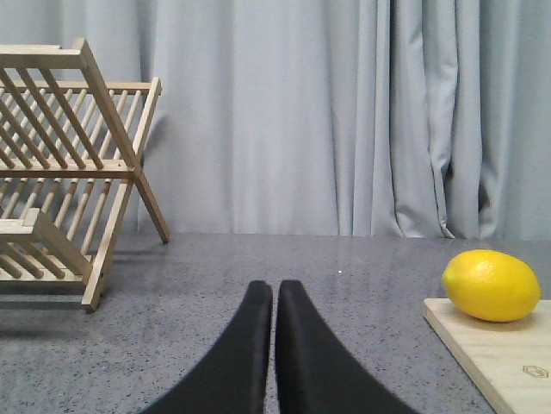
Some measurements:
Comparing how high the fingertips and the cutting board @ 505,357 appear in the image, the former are higher.
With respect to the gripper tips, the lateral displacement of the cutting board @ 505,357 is 18.3 centimeters to the right.
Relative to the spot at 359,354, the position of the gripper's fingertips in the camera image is higher.
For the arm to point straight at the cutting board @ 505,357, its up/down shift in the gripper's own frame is 16.9 centimeters down.
